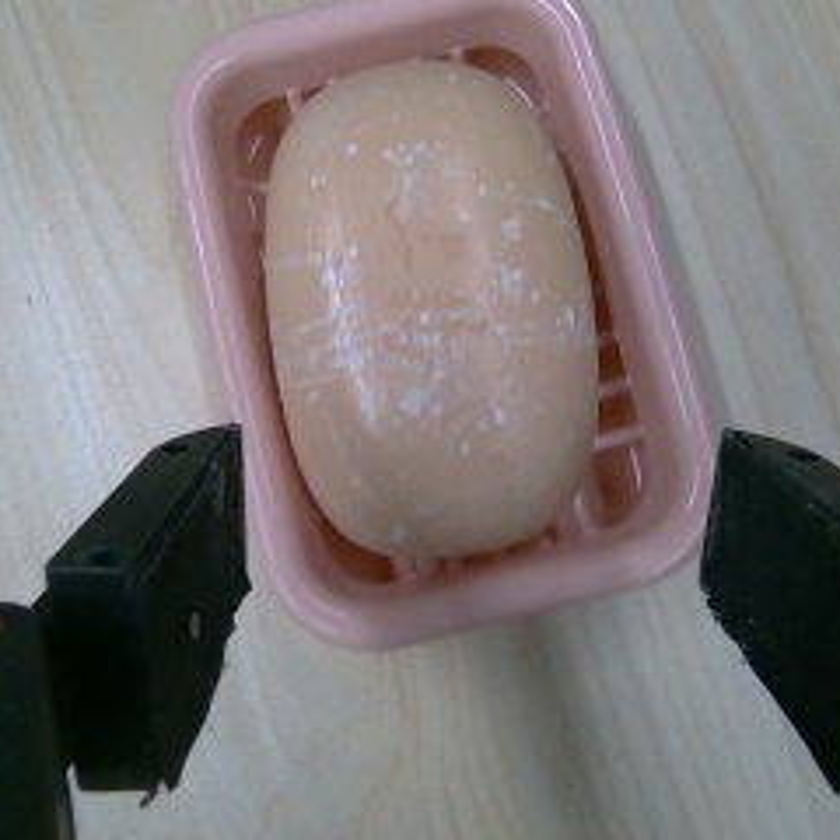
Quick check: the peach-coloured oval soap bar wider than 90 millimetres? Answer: no
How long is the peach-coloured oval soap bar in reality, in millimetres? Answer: 86
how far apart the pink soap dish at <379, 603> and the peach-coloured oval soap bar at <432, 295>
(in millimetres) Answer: 53
